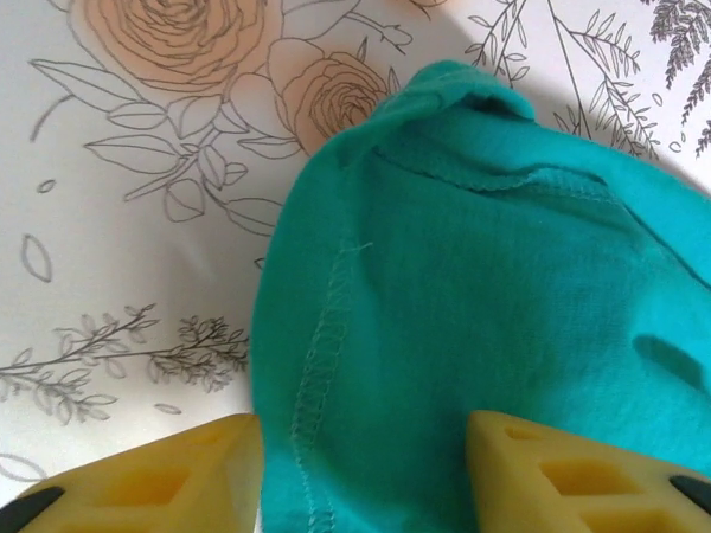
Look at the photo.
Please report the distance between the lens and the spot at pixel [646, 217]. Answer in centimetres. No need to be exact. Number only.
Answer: 12
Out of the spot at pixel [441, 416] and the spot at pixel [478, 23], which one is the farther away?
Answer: spot at pixel [478, 23]
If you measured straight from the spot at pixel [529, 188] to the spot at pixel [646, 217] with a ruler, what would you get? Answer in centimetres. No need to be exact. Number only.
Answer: 4
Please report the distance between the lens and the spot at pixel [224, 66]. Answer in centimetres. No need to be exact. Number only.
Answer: 10
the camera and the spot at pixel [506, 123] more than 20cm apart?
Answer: no
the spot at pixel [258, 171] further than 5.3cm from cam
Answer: yes
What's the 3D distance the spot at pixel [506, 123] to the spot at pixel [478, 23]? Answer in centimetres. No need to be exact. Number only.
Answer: 3
